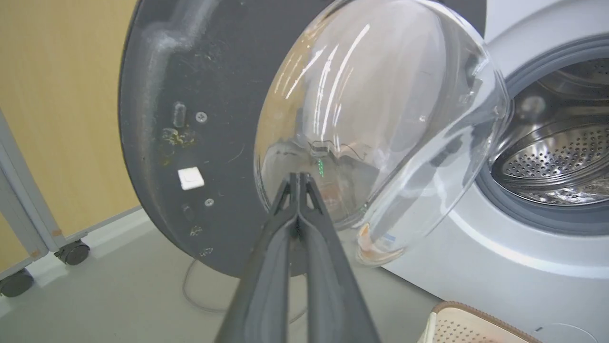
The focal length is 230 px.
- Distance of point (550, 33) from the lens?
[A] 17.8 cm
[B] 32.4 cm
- B
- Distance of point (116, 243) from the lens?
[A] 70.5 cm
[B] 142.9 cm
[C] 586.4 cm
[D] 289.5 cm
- A
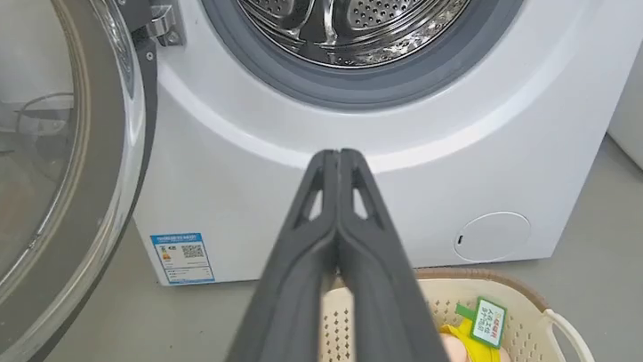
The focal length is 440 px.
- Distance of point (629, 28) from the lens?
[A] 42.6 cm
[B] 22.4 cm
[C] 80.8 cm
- A
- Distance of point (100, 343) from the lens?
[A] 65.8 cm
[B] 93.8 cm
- A
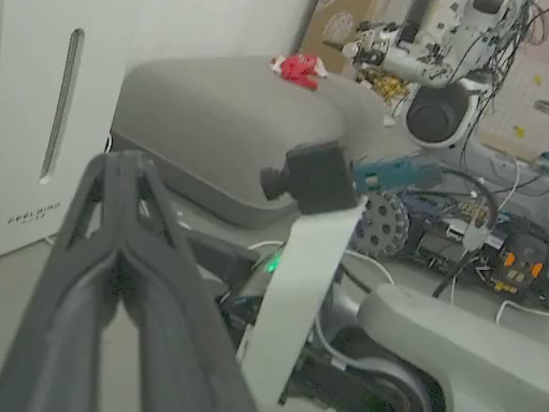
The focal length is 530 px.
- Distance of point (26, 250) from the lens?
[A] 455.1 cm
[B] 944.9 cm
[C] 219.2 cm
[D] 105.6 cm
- D
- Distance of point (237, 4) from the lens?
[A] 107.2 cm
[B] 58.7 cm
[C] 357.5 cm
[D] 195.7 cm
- D
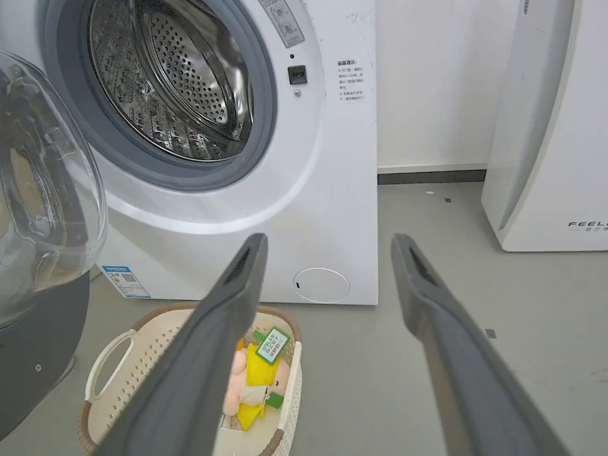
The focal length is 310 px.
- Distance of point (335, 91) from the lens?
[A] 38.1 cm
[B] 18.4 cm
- A
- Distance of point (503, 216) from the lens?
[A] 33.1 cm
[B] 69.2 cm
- B
